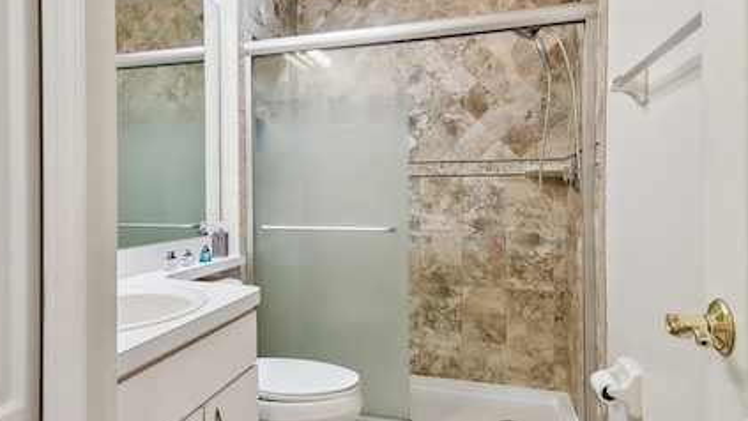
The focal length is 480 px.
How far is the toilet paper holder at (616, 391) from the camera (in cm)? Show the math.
Edges: (630, 358), (631, 417)
Physical size ≈ 18.7 cm
Size in pixels = √((631 − 630)² + (417 − 358)²) = 59 px
Distance = focal length × physical size ÷ size in pixels = 480 × 18.7 ÷ 59 = 152.1 cm
